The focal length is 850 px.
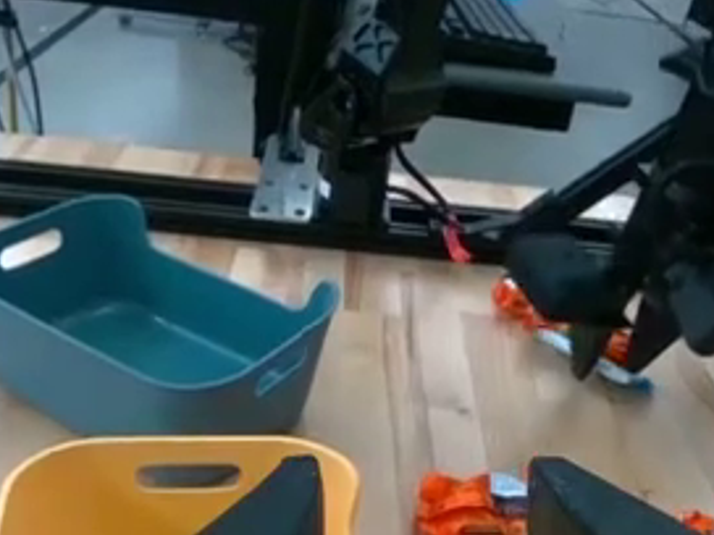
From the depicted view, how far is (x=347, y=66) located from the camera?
2.113 feet

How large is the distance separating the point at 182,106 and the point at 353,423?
9.616ft

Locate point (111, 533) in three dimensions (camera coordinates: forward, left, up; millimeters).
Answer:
(369, 110, -119)

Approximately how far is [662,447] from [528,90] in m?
0.577

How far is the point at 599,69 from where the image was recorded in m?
1.079

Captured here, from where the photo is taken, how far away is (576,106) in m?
1.065

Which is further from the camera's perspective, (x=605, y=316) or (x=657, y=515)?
(x=605, y=316)

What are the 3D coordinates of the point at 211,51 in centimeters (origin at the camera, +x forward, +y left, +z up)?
(395.7, 66.3, 97.5)

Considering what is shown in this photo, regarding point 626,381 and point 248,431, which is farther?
point 626,381

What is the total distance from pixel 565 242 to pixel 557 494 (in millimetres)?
439

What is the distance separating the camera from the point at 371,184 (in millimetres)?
700

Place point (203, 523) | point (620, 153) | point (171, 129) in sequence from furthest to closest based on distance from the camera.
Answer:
1. point (171, 129)
2. point (620, 153)
3. point (203, 523)

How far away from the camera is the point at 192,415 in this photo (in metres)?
0.405

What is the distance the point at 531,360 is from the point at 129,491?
32.3 centimetres

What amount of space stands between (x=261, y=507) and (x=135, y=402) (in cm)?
34.1

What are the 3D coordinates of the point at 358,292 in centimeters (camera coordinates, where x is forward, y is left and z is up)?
(65.3, -0.1, -2.0)

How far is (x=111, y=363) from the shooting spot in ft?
1.330

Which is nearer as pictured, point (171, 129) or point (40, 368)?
point (40, 368)

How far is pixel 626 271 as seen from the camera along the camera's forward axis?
51.1 centimetres

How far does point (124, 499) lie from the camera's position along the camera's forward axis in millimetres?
365

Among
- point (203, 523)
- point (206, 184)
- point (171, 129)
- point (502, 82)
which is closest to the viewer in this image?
point (203, 523)

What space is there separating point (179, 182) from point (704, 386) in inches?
18.15

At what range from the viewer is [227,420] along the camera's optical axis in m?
0.421
